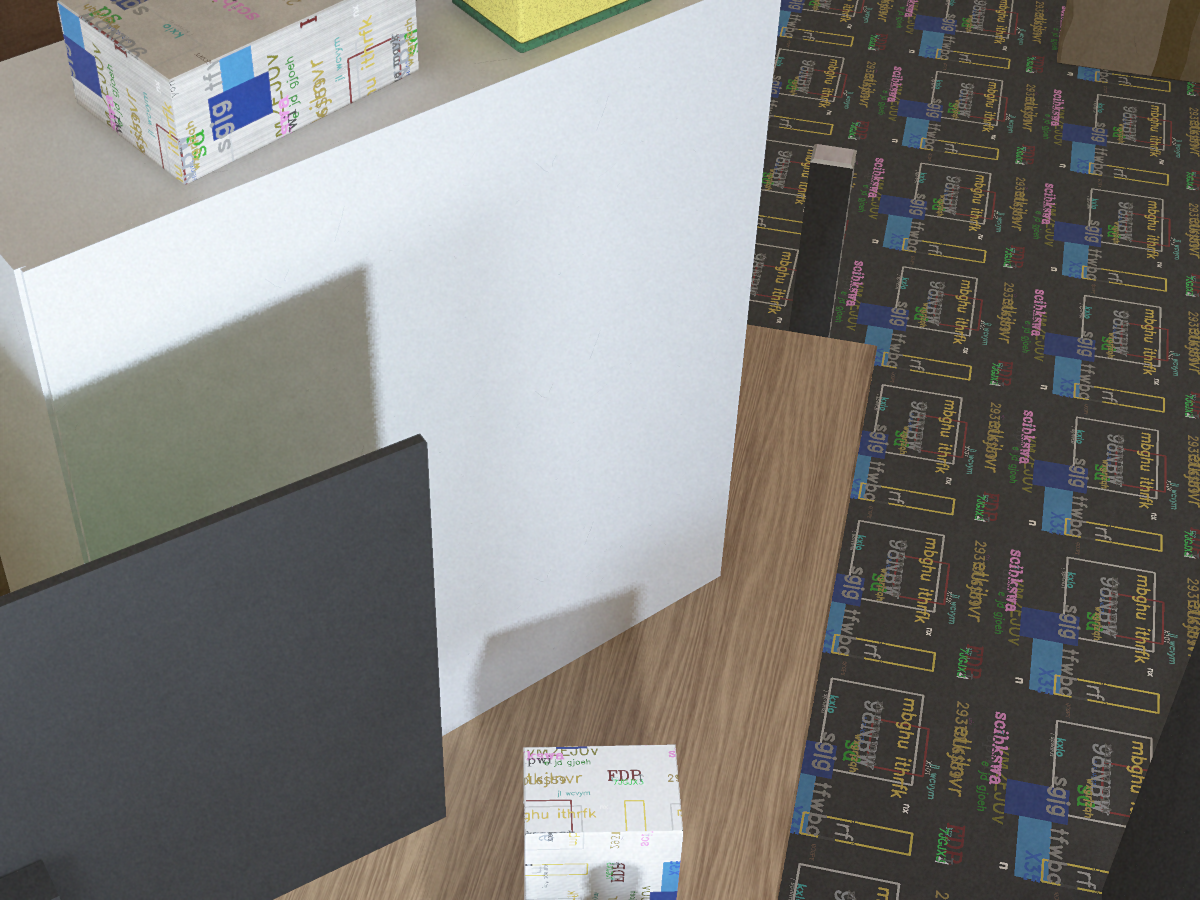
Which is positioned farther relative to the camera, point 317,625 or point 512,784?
point 512,784

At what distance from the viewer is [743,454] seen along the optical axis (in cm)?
163.3

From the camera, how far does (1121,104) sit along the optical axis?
133.19 inches

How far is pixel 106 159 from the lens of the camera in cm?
99.9

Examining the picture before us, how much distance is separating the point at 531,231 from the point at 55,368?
0.30 m

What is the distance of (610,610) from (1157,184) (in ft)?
6.77

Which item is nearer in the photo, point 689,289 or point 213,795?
point 213,795

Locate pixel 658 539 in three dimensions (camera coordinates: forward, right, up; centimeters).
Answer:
(144.3, 4.4, -6.7)

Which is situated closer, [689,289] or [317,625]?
[317,625]

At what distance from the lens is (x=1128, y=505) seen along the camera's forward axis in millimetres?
2683

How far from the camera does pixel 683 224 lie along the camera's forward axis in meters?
1.24

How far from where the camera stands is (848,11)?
11.732 feet

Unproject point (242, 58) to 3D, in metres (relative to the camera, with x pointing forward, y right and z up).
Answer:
(0.966, -0.179, 0.196)

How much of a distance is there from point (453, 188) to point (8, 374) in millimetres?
263

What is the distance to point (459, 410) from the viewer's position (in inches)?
47.44

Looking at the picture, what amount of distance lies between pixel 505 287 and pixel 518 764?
0.40 meters

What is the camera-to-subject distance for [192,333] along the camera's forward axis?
1025 mm

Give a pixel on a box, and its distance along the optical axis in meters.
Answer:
(602,823), 1.167 meters
